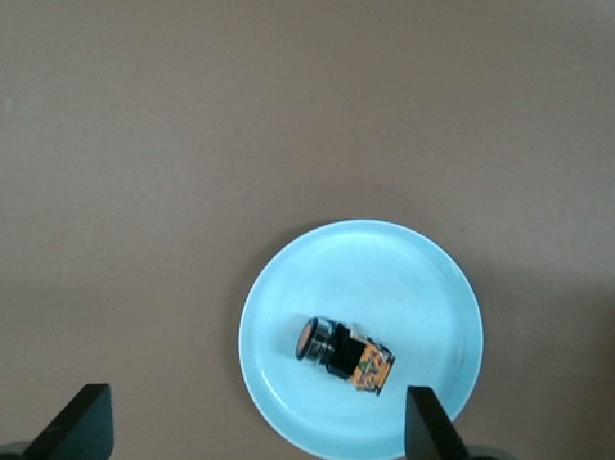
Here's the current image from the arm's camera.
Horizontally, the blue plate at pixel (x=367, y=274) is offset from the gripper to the right.
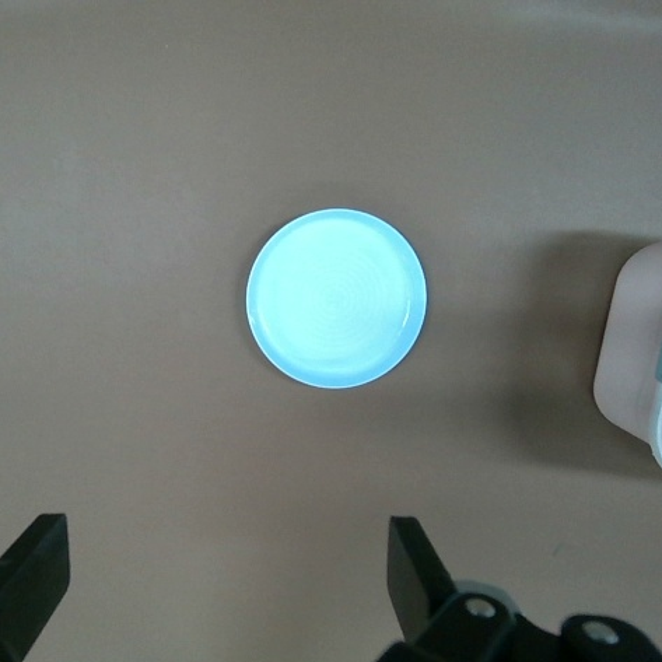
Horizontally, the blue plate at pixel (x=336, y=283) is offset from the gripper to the right.
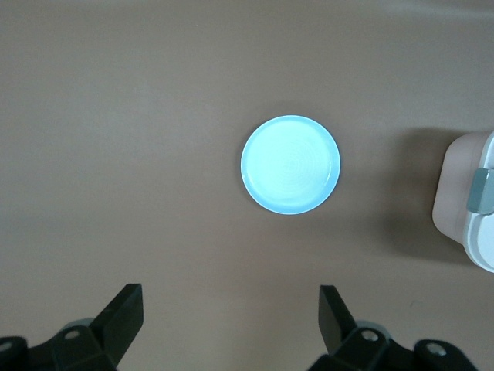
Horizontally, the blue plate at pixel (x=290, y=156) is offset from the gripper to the right.
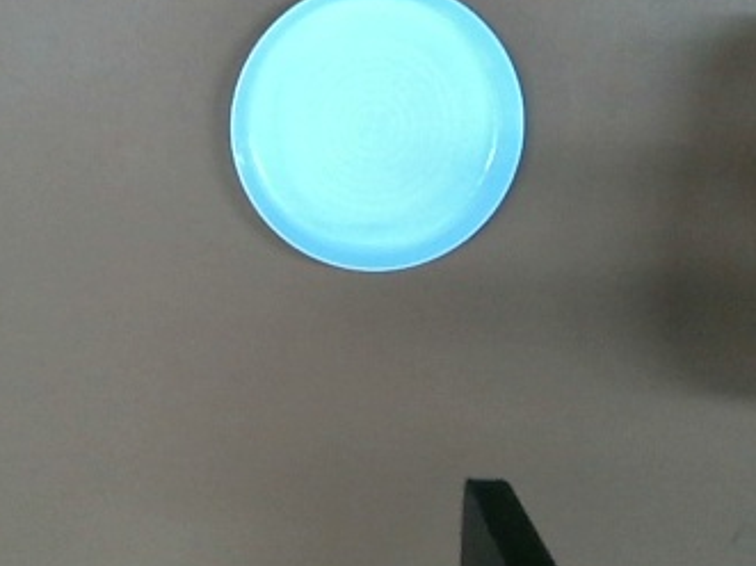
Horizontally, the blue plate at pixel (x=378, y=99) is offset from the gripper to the right.
